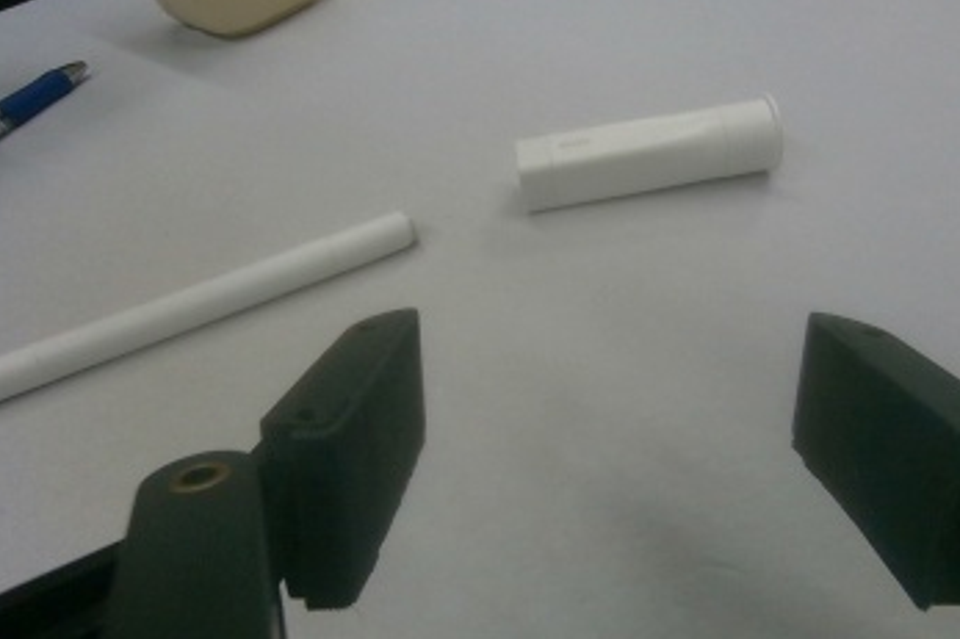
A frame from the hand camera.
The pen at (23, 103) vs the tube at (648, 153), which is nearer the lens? The tube
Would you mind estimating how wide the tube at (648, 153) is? 2.4 cm
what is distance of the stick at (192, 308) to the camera 19.4 cm
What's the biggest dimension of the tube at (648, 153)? 8.8 cm
